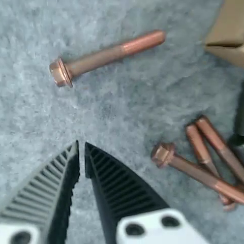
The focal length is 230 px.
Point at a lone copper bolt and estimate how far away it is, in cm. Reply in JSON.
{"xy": [105, 53], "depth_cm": 13.9}
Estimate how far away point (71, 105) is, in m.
0.153
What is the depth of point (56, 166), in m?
0.109
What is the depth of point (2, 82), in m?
0.148
